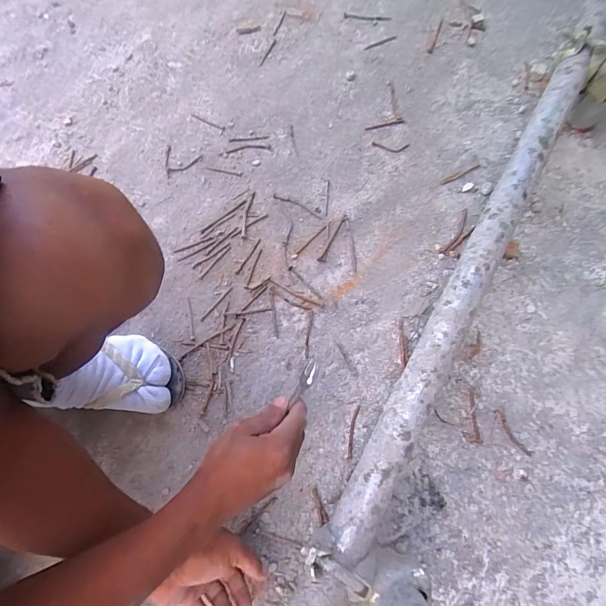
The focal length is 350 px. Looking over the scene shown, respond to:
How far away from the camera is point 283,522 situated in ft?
1.537

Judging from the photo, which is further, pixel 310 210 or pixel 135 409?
pixel 310 210

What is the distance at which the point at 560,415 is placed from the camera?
0.498 m

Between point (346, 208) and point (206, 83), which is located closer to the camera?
point (346, 208)

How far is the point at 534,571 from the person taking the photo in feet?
1.442

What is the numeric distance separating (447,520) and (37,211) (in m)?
0.543

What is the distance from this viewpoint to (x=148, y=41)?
2.546 feet

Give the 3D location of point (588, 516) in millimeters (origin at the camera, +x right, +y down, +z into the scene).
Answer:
(370, 276, 456)

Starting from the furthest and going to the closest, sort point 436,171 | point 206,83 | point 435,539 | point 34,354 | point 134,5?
1. point 134,5
2. point 206,83
3. point 436,171
4. point 435,539
5. point 34,354

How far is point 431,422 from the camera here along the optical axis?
50.1 centimetres

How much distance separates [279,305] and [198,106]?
45.7cm

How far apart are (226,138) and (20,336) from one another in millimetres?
579

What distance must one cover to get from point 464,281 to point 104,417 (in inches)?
21.45

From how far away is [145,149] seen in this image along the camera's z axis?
0.680 meters

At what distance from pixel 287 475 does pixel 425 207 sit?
19.32 inches

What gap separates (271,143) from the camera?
0.674 m

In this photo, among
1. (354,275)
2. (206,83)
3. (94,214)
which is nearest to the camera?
(94,214)

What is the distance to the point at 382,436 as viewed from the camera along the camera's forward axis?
0.402m

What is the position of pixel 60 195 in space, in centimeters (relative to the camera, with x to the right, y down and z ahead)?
(-13.8, -6.1, 20.0)

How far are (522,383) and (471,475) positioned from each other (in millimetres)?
152

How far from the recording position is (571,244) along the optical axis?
57.9cm

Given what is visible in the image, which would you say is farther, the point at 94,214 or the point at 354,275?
the point at 354,275

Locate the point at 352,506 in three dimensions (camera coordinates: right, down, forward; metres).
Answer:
(0.053, 0.218, 0.378)
